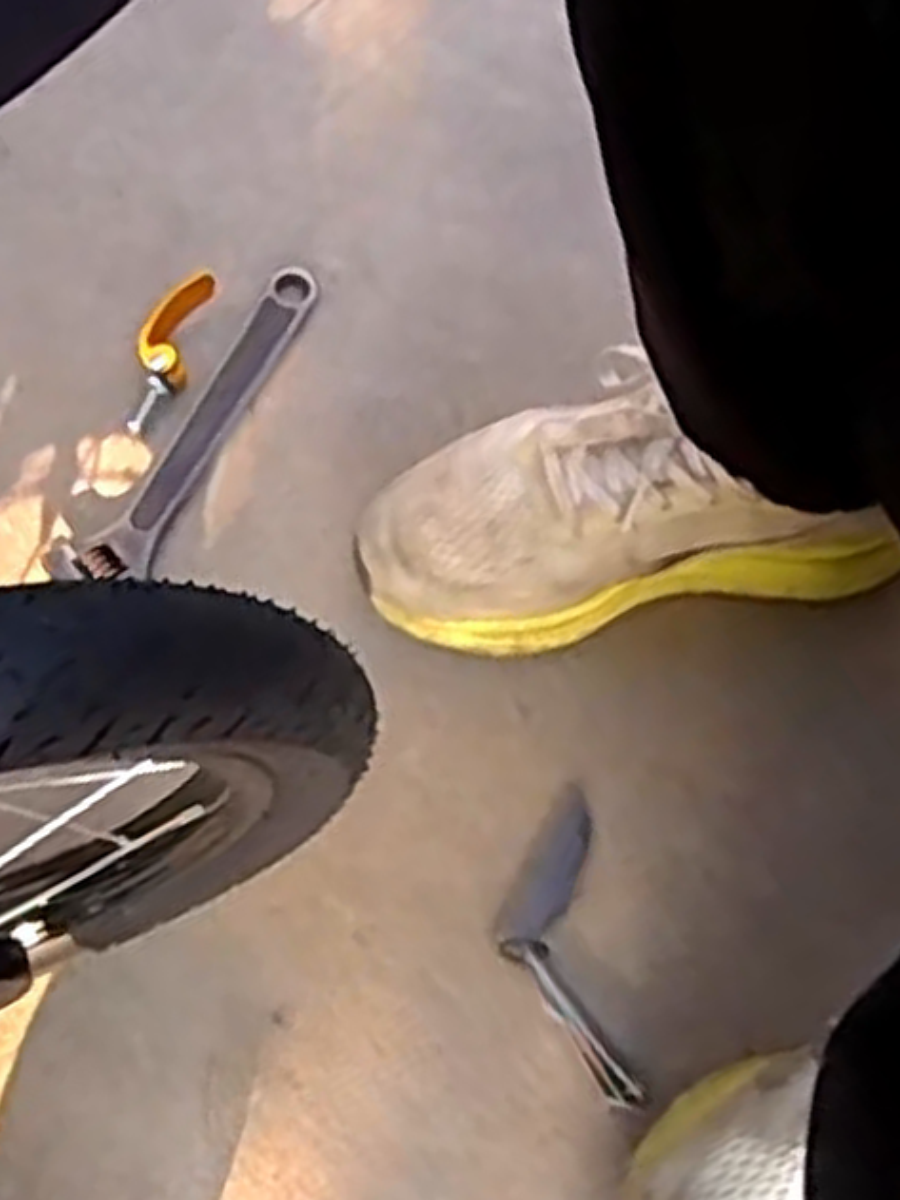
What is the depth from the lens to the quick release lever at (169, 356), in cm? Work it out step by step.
Opposite edges: (194, 273), (141, 437)
Real span across the view ≈ 8.7 cm
Span in the image = √((194 - 141)² + (437 - 273)²) = 172 px
Focal length ≈ 1400 px
Distance = focal length × real span / span in the image = 1400 × 8.7 / 172 = 70.8 cm
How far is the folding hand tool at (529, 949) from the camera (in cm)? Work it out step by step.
Opposite edges: (565, 783), (630, 1110)
Real span across the view ≈ 14.4 cm
Span in the image = √((630 - 565)² + (1110 - 783)²) = 333 px
Distance = focal length × real span / span in the image = 1400 × 14.4 / 333 = 60.5 cm
